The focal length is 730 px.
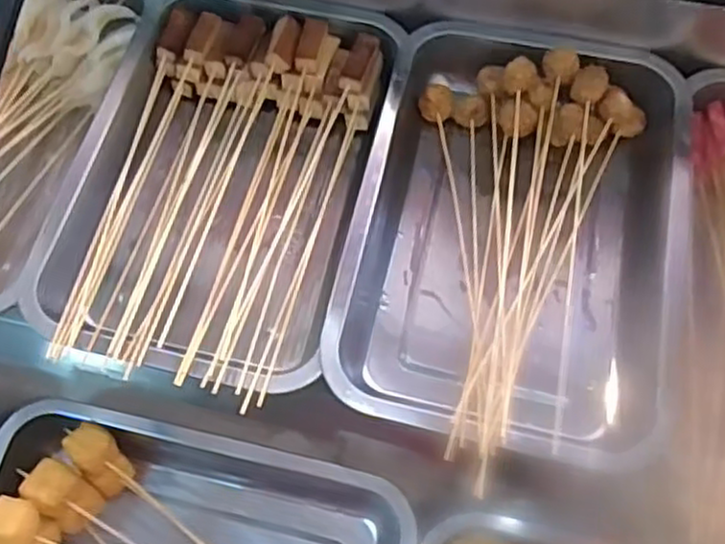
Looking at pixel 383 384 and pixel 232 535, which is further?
pixel 232 535

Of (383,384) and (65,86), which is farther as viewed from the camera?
(65,86)

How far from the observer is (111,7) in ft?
1.865

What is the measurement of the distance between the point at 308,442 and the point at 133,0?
14.76 inches

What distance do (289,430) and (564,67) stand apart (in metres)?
0.347

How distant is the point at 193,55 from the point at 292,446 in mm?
313

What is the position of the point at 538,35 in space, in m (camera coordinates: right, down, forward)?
(0.133, -0.180, 0.552)

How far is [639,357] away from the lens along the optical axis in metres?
0.477

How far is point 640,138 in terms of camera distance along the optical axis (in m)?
0.549

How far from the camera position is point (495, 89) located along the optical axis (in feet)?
1.755

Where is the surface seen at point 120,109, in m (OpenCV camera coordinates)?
(-0.175, -0.117, 0.516)

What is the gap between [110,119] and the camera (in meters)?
0.514

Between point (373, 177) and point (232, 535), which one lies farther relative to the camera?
point (232, 535)

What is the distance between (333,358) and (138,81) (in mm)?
254

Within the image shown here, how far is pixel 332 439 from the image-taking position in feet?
1.908

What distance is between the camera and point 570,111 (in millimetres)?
519

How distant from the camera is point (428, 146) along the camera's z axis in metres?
0.557

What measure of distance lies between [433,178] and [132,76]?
0.772 feet

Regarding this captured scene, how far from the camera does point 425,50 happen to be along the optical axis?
0.572 m

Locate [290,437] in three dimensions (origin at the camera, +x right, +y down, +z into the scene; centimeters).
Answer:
(-5.8, 13.3, 58.4)

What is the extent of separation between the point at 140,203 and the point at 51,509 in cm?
22.2
